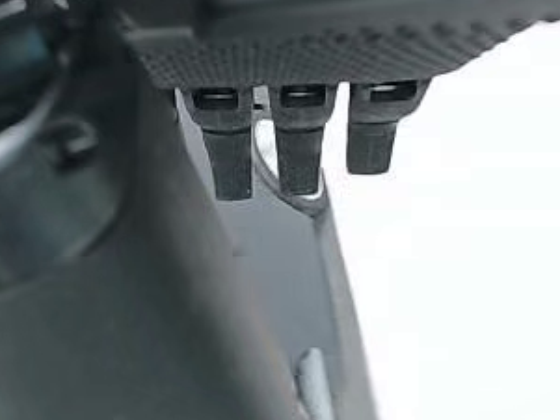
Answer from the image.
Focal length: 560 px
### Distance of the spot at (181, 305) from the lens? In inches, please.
About 2.5 in

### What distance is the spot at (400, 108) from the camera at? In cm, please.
About 13.2 cm

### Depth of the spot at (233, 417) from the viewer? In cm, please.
About 7.1 cm

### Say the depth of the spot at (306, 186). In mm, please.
About 173 mm

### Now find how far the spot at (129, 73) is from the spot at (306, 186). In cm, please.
About 11.6 cm

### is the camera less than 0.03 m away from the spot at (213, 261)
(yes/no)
No

